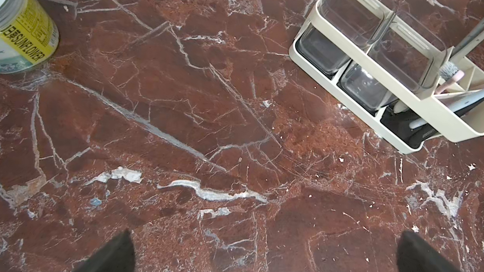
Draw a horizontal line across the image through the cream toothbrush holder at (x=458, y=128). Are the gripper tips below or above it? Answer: Below
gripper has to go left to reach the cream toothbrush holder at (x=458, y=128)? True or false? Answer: False
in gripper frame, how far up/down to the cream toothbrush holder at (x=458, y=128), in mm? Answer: Down: 71 mm
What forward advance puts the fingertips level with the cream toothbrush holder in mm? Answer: Roughly 180 mm
